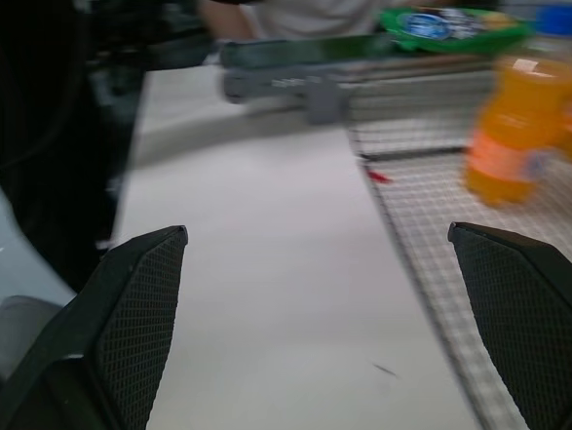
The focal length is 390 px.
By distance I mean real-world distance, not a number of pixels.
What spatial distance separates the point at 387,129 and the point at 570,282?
15.95 inches

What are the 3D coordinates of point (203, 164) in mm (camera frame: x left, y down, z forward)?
(88, -54, 408)

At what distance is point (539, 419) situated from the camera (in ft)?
0.227

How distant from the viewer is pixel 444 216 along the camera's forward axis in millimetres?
334

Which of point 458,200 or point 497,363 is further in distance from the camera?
point 458,200

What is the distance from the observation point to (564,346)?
0.207ft

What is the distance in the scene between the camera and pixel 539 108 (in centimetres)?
28.3

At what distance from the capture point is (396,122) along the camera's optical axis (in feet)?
1.516

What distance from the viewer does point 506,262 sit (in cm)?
7.9

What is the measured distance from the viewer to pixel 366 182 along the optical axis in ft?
1.220

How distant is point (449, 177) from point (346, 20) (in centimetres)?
60.2

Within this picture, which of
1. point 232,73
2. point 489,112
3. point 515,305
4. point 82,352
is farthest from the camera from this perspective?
point 232,73

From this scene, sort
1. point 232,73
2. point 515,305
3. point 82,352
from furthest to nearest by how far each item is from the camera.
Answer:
point 232,73
point 515,305
point 82,352

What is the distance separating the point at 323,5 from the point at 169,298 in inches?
34.08

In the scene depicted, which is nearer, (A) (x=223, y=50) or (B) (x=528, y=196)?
(B) (x=528, y=196)

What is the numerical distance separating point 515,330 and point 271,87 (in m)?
0.387

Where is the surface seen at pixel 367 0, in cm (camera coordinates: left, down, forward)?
(-17.7, -46.3, 82.6)

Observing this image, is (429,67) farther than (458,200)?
Yes

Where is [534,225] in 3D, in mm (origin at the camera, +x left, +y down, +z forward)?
(-207, 9, 320)

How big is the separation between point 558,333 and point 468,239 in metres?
0.033

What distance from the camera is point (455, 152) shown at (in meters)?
0.408

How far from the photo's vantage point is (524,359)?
0.073m

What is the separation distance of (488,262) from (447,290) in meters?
0.207
